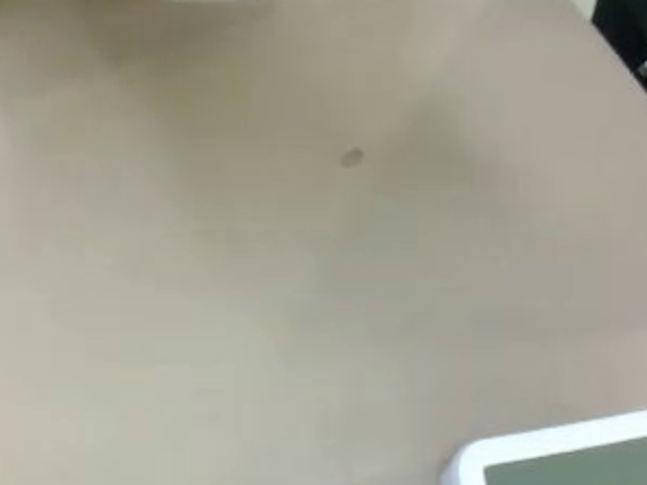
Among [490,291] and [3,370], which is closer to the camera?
[3,370]

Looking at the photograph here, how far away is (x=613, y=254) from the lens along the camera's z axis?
0.51 meters

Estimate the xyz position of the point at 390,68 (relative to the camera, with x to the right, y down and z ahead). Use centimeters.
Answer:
(5.0, -12.6, 56.6)

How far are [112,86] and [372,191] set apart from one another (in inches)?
7.85

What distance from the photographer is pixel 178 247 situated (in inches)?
19.29

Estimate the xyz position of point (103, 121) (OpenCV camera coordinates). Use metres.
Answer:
(-0.150, -0.087, 0.532)

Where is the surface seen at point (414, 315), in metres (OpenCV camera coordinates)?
(0.055, 0.044, 0.478)

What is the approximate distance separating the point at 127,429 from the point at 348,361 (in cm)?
13.5

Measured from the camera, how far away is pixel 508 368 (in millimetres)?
467

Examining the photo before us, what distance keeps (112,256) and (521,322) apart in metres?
0.26

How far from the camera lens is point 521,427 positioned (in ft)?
1.48

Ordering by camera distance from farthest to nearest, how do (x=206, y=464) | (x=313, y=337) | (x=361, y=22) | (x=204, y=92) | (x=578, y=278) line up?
1. (x=361, y=22)
2. (x=204, y=92)
3. (x=578, y=278)
4. (x=313, y=337)
5. (x=206, y=464)

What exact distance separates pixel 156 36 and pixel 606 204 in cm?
34.4

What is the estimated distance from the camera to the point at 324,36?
57.7 centimetres

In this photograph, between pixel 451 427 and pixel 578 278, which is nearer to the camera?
pixel 451 427

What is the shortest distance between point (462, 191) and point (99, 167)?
0.792 feet

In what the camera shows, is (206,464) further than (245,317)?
No

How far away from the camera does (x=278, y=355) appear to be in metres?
0.46

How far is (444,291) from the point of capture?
487 mm

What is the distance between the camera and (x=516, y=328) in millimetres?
479

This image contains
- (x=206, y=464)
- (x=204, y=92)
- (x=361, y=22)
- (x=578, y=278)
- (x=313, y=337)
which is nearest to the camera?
(x=206, y=464)

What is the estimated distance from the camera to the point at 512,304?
1.596ft

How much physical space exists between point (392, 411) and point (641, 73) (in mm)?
388
